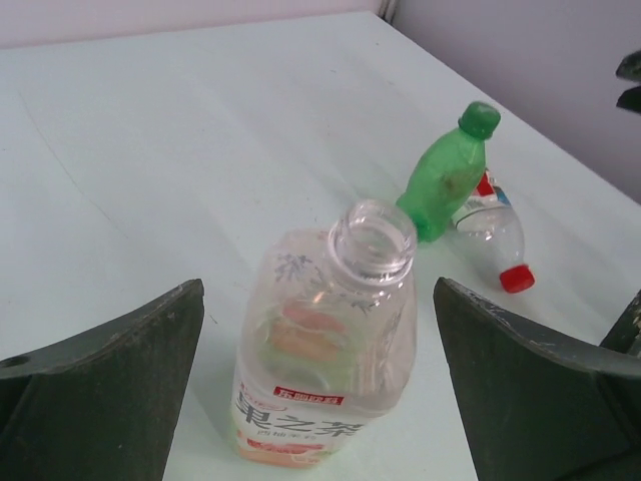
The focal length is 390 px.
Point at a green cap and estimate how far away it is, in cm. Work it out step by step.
Location: (479, 120)
Edge pixels: (470, 134), (490, 105)
Size in pixels = sqrt((490 - 470)^2 + (134 - 105)^2) = 35 px
True size: about 2.9 cm
Depth = focal length * true size / size in pixels = 390 * 2.9 / 35 = 32.3 cm
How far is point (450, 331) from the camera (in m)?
0.134
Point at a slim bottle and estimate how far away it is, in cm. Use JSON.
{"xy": [328, 346], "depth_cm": 15.1}
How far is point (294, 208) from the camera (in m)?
0.432
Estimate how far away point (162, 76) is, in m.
0.529
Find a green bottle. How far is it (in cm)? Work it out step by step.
Location: (451, 169)
Edge pixels: (425, 152), (475, 187)
Size in pixels = sqrt((475 - 425)^2 + (187 - 152)^2) = 61 px
True size: about 5.7 cm
Depth = focal length * true size / size in pixels = 390 * 5.7 / 61 = 36.4 cm
